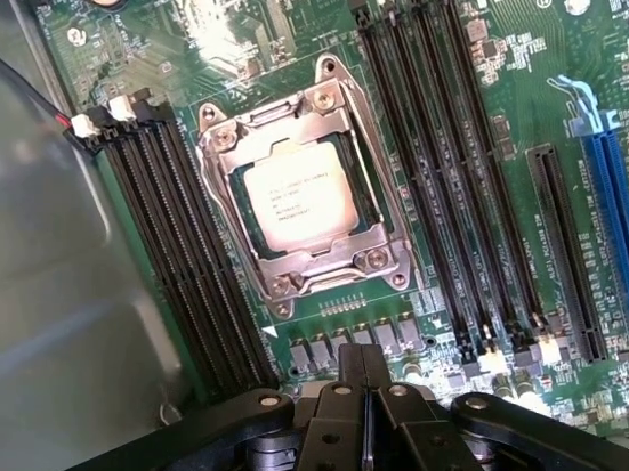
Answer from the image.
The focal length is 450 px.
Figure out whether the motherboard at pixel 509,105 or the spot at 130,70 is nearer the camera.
motherboard at pixel 509,105
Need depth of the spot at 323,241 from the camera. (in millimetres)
193
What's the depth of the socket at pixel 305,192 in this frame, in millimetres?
189
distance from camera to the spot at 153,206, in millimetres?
211
